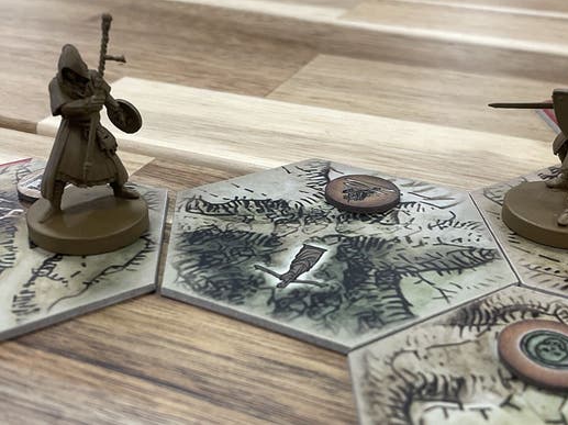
Prompt: Between the spot at pixel (419, 148) and the brown miniature figurine at pixel (86, 164), which is nearer the lens?
Response: The brown miniature figurine at pixel (86, 164).

Prompt: Tell me the distance from the camera to the small dark token at pixel (553, 356). Report lengths in metres.
Response: Around 0.194m.

Prompt: How far from the camera would you say the spot at pixel (51, 188) is in metres?
Response: Around 0.215m.

Prompt: Please tell me the depth of the hexagonal game tile at pixel (329, 256) as seen from the camera. Report lengths in metres.
Response: Around 0.222m.

Prompt: Tell me the distance from the viewpoint to the spot at pixel (97, 136). Report lengths in metres.
Response: Around 0.216m.

Prompt: Say how far the brown miniature figurine at pixel (86, 164) is from the small dark token at pixel (553, 356). Report lengths in metres.
Response: Around 0.099m.

